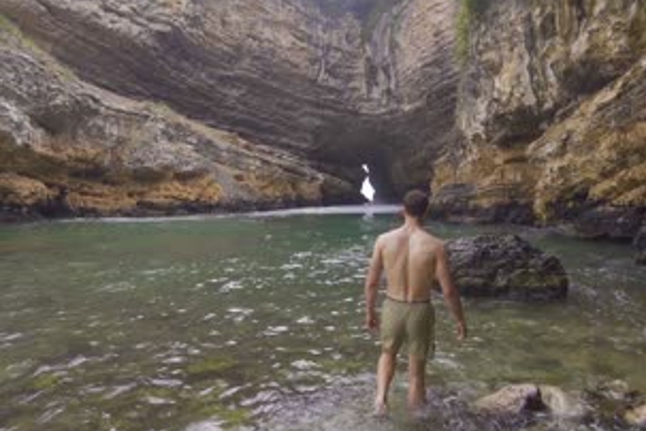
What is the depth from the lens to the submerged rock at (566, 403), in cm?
360.5
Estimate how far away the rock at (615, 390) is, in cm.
387.1
